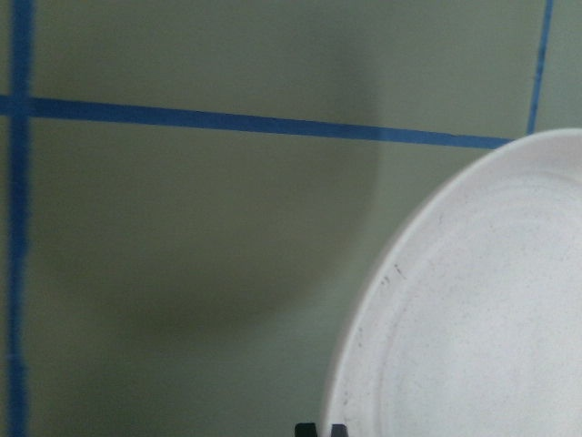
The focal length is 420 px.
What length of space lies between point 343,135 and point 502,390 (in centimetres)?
17.9

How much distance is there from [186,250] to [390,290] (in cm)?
13.8

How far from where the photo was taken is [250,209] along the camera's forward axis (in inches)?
10.74

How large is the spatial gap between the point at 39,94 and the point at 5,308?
11.2 centimetres

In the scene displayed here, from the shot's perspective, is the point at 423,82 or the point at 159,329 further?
the point at 423,82

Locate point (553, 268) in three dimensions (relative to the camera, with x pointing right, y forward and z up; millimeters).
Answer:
(126, 203, -23)

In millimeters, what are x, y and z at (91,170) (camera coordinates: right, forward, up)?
(-108, 228, 27)

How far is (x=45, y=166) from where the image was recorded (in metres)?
0.22

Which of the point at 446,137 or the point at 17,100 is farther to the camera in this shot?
the point at 446,137

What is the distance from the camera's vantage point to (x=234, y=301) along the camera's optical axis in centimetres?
28.0

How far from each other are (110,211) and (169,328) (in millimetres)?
81

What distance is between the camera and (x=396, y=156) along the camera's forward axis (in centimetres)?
31.6

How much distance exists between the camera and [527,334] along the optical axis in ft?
0.66

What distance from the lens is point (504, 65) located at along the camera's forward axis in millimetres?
349

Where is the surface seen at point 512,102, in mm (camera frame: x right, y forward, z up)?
(189, 361, 101)

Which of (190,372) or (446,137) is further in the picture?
(446,137)

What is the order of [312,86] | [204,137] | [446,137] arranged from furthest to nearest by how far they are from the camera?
[446,137] → [312,86] → [204,137]

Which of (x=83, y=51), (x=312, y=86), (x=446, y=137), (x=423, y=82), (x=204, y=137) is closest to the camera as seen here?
(x=83, y=51)

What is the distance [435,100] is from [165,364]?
269 mm

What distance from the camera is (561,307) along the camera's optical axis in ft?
0.68

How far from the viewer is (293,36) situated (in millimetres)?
264

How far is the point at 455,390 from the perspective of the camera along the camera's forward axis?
0.19m

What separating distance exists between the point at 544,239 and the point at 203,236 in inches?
7.30
